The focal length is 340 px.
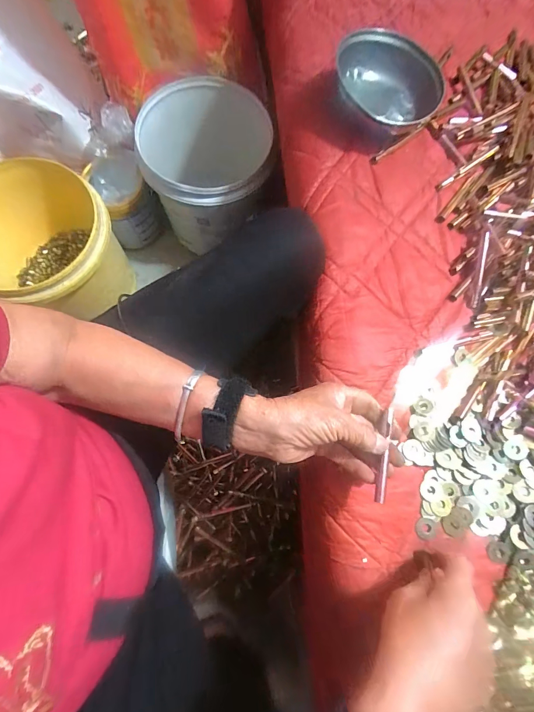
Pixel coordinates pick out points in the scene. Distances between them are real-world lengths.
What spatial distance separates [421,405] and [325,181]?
0.982 feet

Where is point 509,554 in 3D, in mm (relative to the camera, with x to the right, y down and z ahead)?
(245, 201, 347)

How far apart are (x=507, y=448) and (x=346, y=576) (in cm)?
21.7

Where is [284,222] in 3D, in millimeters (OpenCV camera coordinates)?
(18, -141, 364)

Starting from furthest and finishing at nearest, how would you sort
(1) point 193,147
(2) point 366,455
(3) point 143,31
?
(1) point 193,147, (3) point 143,31, (2) point 366,455

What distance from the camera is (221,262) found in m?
0.377

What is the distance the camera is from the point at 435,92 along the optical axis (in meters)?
0.438

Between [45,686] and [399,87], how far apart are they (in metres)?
0.691

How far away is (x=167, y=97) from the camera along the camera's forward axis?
72.0 centimetres

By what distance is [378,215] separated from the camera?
17.05 inches

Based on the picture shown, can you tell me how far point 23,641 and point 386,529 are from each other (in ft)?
0.988

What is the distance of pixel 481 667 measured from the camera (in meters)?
0.233

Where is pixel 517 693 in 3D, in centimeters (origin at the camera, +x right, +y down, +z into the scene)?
(22.5, 30.3, 30.8)

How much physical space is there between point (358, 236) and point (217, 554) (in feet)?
1.944

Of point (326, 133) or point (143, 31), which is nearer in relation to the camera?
point (326, 133)

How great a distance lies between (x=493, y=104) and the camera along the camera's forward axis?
455 millimetres

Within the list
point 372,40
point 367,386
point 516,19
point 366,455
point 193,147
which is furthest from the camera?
point 193,147

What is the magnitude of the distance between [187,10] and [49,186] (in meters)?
0.424

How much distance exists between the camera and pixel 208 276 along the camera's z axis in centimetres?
38.3

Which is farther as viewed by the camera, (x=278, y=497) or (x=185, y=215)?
(x=185, y=215)

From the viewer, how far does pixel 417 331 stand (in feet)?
1.328

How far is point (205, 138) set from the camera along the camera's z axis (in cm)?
83.9

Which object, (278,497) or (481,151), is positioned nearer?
(481,151)
